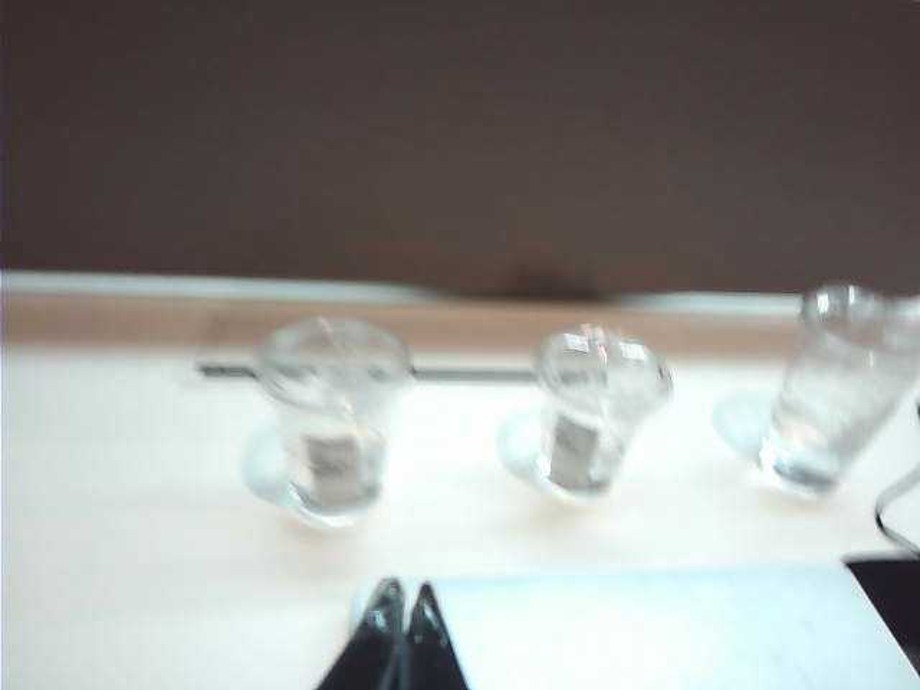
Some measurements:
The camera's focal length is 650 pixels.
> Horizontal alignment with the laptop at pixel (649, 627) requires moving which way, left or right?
right
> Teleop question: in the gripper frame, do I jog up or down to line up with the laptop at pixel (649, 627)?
down
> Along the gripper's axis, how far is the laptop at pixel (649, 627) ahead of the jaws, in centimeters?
20.0
